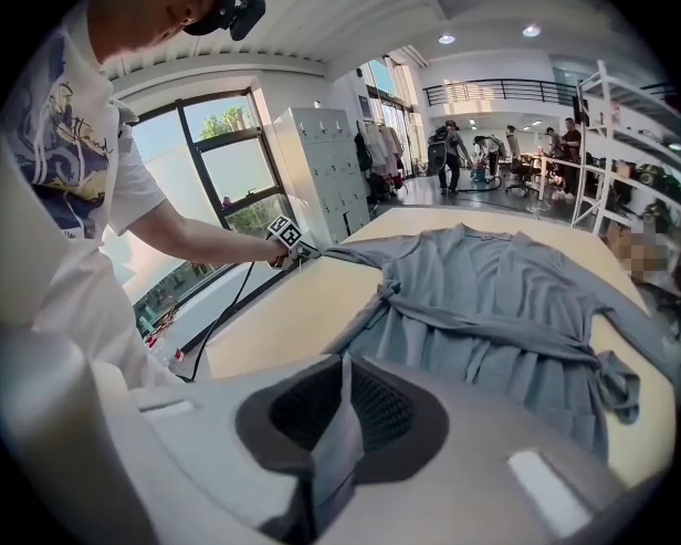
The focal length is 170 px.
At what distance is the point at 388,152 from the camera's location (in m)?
2.640

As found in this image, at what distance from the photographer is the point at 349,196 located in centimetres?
218.3

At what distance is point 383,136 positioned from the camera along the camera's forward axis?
2.489m

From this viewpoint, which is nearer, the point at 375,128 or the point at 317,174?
the point at 317,174

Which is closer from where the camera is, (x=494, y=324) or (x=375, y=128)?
(x=494, y=324)

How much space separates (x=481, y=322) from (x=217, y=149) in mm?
2596

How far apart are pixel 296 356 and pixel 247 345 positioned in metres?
0.139

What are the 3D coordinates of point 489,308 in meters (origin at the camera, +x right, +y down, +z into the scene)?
(0.254, 0.062, 0.223)

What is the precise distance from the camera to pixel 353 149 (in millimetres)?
2027

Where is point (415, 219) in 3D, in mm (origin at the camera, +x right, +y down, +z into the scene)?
(318, -228, 659)

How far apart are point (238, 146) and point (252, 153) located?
0.206 m

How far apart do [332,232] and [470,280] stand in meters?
1.919

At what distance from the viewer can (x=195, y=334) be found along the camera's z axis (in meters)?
1.458

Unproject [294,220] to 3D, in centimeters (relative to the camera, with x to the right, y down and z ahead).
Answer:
(-69.2, -78.2, 241.0)

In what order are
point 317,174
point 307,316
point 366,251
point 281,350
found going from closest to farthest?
point 281,350 → point 307,316 → point 366,251 → point 317,174

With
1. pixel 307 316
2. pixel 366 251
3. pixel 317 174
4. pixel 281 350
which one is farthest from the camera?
pixel 317 174

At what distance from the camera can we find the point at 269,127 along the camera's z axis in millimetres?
1633

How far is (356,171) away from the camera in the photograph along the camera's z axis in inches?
85.20

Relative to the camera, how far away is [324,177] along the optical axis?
182.1cm

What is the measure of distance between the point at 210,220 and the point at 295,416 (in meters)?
2.291

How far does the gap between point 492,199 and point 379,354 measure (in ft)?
10.756

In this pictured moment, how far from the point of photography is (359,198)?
2344mm

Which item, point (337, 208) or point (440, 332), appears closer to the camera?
point (440, 332)
